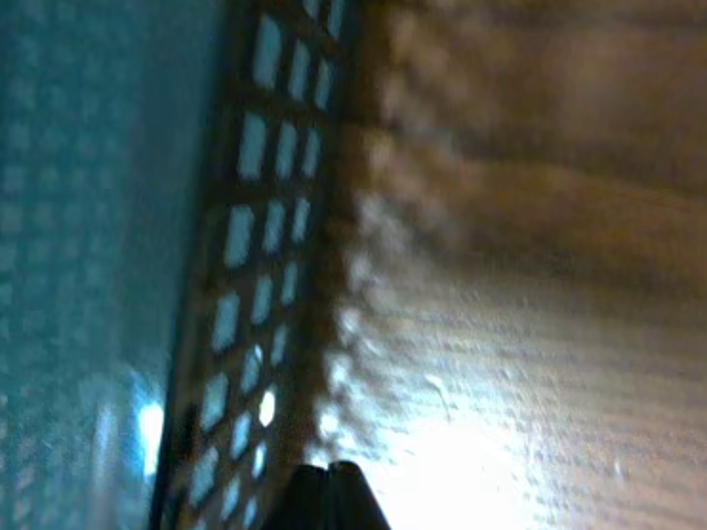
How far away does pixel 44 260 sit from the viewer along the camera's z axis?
0.161 meters

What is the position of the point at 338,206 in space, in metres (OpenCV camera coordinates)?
(-0.004, -0.013, 0.139)

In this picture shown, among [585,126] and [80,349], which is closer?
[585,126]

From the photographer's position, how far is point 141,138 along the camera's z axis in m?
0.147

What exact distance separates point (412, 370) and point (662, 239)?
2.24 inches

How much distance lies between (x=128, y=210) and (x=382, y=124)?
66 millimetres

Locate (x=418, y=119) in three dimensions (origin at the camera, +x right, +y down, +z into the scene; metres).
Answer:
(0.013, -0.030, 0.132)

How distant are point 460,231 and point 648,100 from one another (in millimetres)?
43

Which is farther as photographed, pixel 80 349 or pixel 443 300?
pixel 80 349

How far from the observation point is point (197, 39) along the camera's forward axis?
5.43 inches

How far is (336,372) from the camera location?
5.65 inches

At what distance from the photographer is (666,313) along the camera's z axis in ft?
0.405

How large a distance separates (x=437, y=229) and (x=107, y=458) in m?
0.107

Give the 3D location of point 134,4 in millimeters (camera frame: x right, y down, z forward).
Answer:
(-51, -60, 142)

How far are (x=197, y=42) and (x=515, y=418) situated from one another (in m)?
0.108

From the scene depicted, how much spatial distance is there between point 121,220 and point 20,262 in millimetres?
36

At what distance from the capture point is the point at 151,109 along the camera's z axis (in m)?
0.145

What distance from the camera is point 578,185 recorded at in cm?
12.5

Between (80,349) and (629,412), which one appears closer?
(629,412)

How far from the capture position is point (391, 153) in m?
0.134

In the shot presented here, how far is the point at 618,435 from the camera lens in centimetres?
12.9
